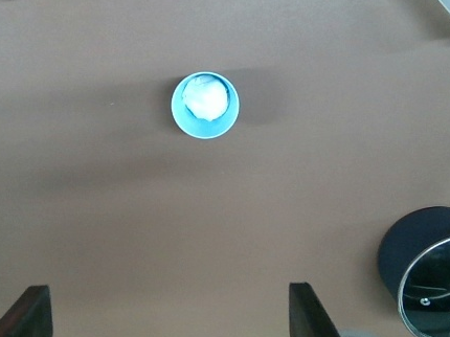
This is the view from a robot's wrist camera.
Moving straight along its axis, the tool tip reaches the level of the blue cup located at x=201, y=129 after 0.363 m.
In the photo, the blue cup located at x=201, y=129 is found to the right of the gripper.
